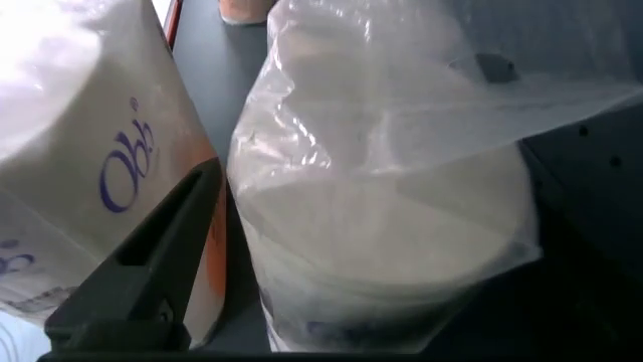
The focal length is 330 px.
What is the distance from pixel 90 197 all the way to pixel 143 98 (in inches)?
1.98

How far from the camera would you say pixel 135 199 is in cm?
12.4

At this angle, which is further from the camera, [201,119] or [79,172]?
[201,119]

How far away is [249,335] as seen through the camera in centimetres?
18.9

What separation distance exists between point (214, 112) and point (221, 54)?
12.0 centimetres

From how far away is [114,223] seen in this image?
0.375 ft

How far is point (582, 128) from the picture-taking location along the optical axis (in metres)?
0.201

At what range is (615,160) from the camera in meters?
0.185

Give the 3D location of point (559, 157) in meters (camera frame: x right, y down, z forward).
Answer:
(0.154, -0.015, 0.211)

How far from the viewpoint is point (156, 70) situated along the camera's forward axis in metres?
0.150

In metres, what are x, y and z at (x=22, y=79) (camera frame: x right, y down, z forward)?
(-0.088, -0.030, 0.099)

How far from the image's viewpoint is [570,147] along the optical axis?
205 millimetres

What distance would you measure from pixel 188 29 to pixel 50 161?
1.477 ft

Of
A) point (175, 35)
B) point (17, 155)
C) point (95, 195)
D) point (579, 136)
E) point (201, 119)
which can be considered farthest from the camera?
point (175, 35)

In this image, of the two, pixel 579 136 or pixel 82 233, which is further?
pixel 579 136

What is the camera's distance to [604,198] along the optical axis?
0.613ft

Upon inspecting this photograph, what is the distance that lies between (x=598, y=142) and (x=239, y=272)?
9.08 inches

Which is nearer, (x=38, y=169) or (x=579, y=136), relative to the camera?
(x=38, y=169)

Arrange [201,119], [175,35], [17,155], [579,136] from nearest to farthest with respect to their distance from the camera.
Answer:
[17,155], [579,136], [201,119], [175,35]

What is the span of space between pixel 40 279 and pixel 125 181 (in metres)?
0.040

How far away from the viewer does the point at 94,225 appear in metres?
0.107

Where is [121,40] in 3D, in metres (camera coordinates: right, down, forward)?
(-0.074, -0.053, 0.125)

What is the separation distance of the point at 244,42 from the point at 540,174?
1.242 feet
